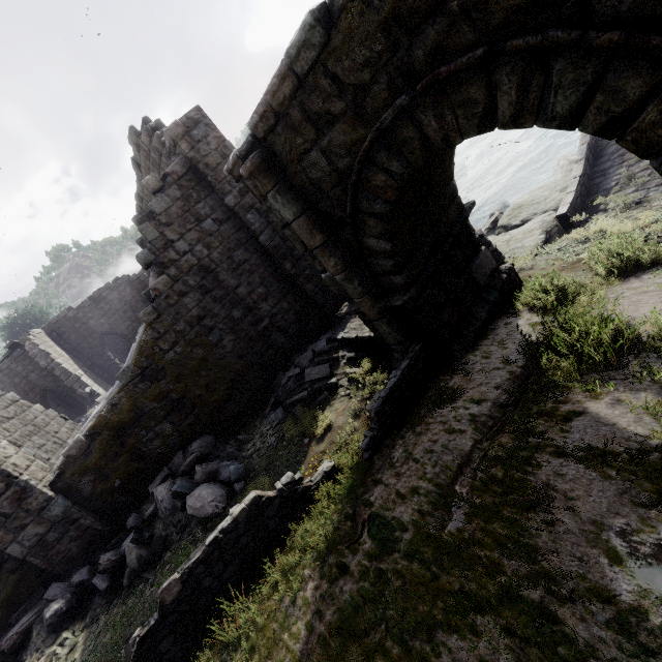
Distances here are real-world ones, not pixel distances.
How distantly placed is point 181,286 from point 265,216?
3.30 meters

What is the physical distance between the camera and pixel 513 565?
10.6ft

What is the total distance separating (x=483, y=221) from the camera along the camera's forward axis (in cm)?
1521

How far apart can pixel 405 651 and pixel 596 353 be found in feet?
13.4

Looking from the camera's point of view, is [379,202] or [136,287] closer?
[379,202]

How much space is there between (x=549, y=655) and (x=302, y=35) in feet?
20.6

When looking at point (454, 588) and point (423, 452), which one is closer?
point (454, 588)

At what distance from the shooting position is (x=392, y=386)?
595 cm

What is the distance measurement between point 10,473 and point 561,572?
34.0ft

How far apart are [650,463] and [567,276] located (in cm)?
457

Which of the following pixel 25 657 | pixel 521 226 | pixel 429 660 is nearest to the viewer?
pixel 429 660

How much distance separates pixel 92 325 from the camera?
24.6m

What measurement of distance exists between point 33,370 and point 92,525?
21.0 metres

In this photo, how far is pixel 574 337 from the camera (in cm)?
519

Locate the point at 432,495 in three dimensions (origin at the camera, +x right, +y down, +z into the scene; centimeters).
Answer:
(134, 216, 434)

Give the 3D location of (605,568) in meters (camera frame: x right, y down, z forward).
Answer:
(2.35, 2.04, 2.84)

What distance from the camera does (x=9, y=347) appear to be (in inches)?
876

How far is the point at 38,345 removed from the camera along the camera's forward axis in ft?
65.2

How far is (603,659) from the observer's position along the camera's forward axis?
2.45m

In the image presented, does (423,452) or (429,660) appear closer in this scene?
(429,660)

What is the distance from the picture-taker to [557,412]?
172 inches

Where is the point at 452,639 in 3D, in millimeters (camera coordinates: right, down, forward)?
(1113, 2828, 3031)

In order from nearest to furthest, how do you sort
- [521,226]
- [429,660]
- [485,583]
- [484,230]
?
[429,660] < [485,583] < [521,226] < [484,230]
